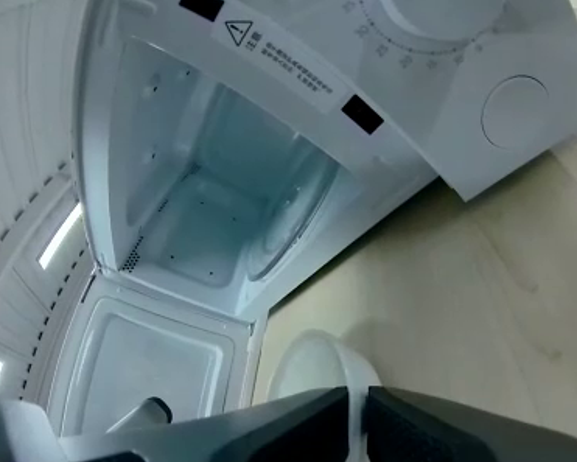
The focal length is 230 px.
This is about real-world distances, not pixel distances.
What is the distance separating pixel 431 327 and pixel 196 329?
0.31 metres

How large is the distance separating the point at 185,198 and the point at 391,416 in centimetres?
45.1

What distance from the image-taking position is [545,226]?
74mm

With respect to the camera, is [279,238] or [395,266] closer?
[395,266]

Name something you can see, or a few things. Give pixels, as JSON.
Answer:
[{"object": "bowl", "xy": [307, 369]}]

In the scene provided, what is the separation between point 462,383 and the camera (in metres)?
0.08

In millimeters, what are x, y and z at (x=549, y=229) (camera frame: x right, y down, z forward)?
(125, -7, 71)

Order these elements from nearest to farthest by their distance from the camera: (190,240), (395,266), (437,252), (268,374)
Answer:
1. (437,252)
2. (395,266)
3. (268,374)
4. (190,240)

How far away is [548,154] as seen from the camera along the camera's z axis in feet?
0.28

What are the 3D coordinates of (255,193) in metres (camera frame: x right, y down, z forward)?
(-0.068, -0.077, 0.509)

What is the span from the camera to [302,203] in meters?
0.28

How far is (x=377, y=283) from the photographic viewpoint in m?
0.17

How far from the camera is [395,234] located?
0.590ft

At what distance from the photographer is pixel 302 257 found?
230mm

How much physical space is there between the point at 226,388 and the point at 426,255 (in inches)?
12.33

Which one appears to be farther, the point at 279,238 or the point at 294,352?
the point at 279,238

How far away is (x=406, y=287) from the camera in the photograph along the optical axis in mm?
143

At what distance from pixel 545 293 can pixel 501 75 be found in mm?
98
